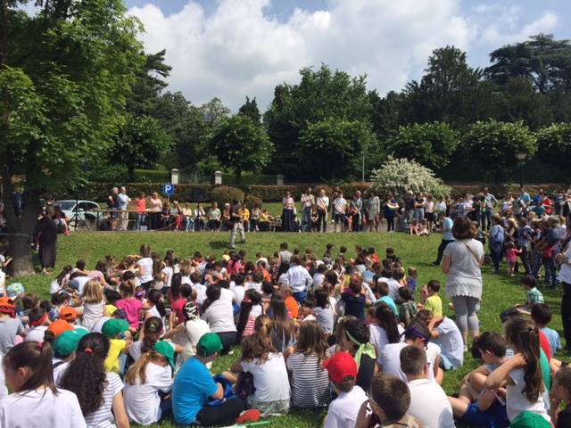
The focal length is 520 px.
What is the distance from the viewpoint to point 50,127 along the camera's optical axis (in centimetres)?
1562

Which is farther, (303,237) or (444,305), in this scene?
(303,237)

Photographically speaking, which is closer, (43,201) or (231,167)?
(43,201)

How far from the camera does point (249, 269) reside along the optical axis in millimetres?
12492

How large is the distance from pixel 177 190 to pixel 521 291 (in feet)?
89.4

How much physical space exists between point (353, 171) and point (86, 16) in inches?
1089

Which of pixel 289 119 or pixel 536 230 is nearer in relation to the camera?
pixel 536 230

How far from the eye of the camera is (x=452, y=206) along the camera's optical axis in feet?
72.0

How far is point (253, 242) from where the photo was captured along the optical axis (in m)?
20.0

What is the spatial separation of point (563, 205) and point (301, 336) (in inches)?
807

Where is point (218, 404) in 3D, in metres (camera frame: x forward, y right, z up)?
(5.93, -0.77, -2.19)

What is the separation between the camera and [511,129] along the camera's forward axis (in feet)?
131

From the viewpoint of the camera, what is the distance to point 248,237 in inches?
804

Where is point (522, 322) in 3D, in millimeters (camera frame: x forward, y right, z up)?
(4691, 2153, -985)

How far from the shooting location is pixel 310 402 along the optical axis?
21.2 ft

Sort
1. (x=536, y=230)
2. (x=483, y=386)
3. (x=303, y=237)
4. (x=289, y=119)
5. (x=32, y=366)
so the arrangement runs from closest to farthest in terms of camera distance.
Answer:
(x=32, y=366), (x=483, y=386), (x=536, y=230), (x=303, y=237), (x=289, y=119)

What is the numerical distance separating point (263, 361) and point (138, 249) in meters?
14.1

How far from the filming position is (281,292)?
9703 mm

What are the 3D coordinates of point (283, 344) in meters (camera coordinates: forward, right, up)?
(7.58, -0.03, -1.92)

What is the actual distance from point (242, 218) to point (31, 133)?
790 centimetres

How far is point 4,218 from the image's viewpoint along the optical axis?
1888 cm

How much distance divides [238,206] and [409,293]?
37.9 ft

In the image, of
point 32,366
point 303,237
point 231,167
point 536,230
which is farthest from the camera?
point 231,167
